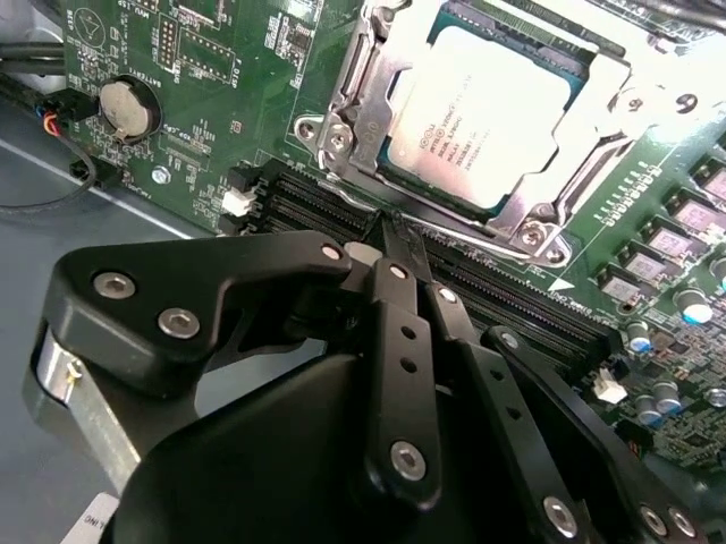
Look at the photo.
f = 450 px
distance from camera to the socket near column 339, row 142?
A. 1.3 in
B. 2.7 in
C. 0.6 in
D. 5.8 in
D

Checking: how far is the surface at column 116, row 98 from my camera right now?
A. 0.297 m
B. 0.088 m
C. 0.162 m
C

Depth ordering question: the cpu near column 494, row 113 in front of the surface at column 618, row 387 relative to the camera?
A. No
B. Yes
B

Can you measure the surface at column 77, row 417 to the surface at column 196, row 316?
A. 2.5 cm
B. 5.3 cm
A

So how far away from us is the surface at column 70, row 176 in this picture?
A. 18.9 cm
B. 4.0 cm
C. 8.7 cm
A

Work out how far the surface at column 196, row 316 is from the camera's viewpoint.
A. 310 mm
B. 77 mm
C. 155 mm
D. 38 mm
B

